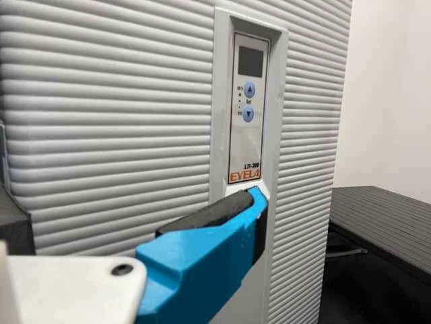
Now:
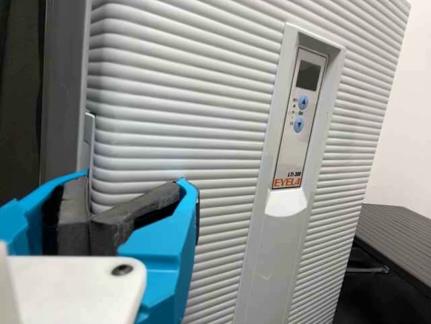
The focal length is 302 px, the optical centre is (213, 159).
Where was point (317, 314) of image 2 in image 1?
[300, 309]
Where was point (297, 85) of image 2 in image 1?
[239, 72]
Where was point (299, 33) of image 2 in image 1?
[231, 17]
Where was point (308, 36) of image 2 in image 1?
[242, 20]
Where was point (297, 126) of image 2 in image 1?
[247, 115]
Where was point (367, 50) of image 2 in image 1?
[312, 30]
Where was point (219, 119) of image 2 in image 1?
[154, 115]
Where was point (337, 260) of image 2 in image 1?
[313, 251]
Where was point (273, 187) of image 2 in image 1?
[229, 182]
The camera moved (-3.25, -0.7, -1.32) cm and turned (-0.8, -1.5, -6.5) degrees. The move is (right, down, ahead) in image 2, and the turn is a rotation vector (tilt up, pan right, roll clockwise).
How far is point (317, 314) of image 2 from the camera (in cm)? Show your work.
Same point in image 1: (300, 309)
Lens distortion: small
Without the rotation = (300, 309) rotated by (0.8, 1.5, 6.5) degrees = (291, 314)
Parallax in x = 291 − 317 = -26 px
Pixels from centre = 291 − 213 = 78 px
Depth = (focal length × move right − pixels from centre × move ahead) ÷ parallax = (302 × (-3.25) − 78 × (-1.32)) ÷ (-26) = (-981.5 − (-102.96)) ÷ (-26) = -878.54 ÷ (-26) = 33.8 cm
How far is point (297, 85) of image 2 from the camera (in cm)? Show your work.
Same point in image 1: (239, 72)
Lens distortion: small
Without the rotation = (239, 72) rotated by (0.8, 1.5, 6.5) degrees = (257, 71)
Parallax in x = 257 − 297 = -40 px
Pixels from centre = 257 − 213 = 44 px
Depth = (focal length × move right − pixels from centre × move ahead) ÷ parallax = (302 × (-3.25) − 44 × (-1.32)) ÷ (-40) = (-981.5 − (-58.08)) ÷ (-40) = -923.42 ÷ (-40) = 23.1 cm
